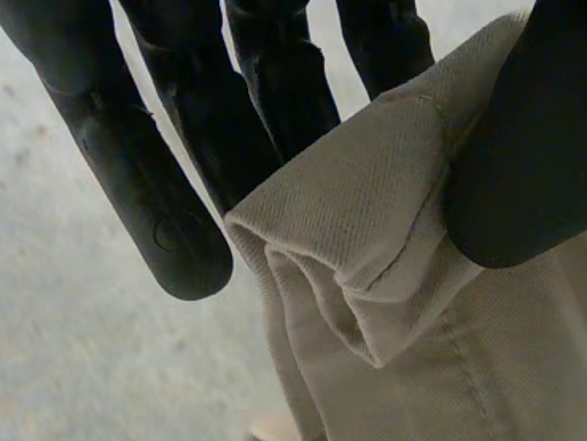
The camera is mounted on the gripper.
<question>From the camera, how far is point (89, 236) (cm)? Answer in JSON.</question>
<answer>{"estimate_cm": 73.9}</answer>
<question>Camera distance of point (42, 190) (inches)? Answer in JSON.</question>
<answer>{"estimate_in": 29.6}</answer>
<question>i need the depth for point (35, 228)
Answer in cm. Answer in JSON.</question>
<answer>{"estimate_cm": 73.4}</answer>
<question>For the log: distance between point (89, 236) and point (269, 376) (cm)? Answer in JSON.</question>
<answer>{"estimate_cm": 26.0}</answer>
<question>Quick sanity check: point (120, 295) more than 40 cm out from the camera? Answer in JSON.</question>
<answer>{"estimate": true}</answer>
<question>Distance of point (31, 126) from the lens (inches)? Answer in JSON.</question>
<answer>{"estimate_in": 30.5}</answer>
